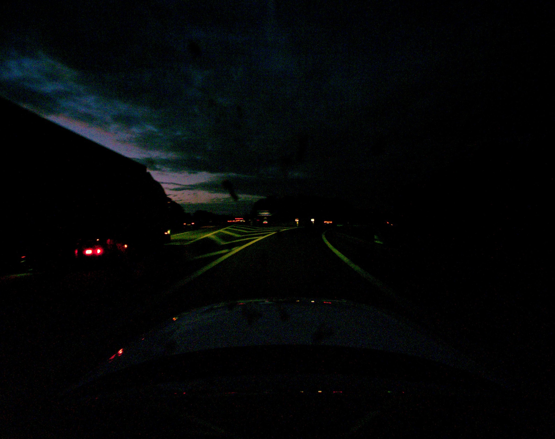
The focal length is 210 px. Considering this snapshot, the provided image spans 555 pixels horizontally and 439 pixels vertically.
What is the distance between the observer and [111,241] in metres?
7.51

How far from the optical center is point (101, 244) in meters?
7.04

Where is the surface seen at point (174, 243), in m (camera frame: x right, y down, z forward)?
(-6.79, 1.60, 13.15)

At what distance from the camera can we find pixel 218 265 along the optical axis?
6.71 metres

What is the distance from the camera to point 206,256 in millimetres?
8340

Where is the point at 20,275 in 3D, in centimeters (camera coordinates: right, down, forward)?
(-644, 139, 511)

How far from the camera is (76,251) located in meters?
5.80

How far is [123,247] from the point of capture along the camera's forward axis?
8.06 metres

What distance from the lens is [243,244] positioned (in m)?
11.7

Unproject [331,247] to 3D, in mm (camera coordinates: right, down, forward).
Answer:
(2770, 1562, 11428)

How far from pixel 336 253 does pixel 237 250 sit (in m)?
4.51

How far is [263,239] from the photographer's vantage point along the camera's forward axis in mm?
14651

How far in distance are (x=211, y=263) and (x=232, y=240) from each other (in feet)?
22.6

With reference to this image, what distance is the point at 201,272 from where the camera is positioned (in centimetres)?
581
